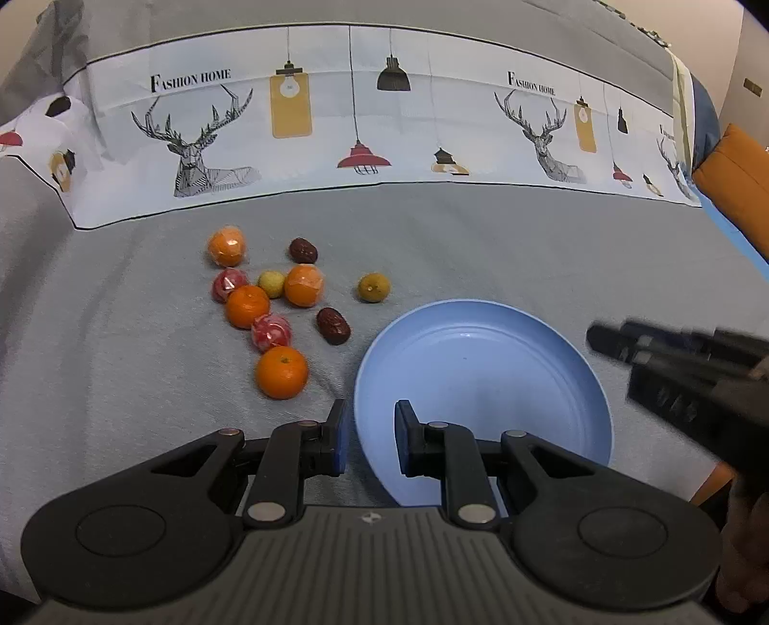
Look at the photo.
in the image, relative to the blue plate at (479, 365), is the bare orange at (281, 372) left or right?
left

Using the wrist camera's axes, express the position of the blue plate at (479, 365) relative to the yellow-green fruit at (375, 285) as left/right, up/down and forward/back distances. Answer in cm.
right: 8.6, down: 6.8, back: 3.3

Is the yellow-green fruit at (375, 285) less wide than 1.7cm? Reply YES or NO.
NO

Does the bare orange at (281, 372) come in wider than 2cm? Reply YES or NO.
YES

